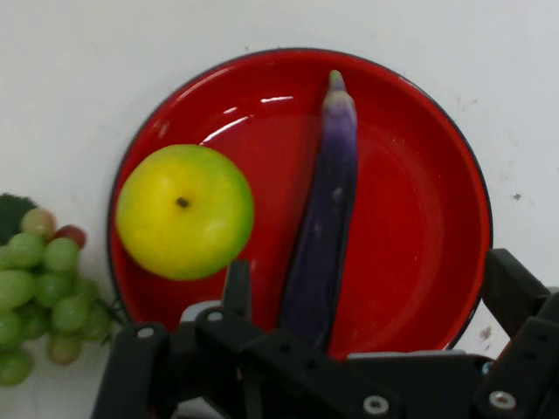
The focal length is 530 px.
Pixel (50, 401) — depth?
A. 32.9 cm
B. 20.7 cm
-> A. 32.9 cm
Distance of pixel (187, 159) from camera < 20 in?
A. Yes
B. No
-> A. Yes
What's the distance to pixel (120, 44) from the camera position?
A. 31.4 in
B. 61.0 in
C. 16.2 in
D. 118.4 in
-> C. 16.2 in
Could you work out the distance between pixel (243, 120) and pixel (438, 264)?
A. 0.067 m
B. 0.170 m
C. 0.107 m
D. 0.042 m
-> B. 0.170 m
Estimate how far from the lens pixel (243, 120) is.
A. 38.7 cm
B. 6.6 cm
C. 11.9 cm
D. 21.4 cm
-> A. 38.7 cm
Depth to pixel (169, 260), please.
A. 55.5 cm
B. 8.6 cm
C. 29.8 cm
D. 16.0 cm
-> C. 29.8 cm
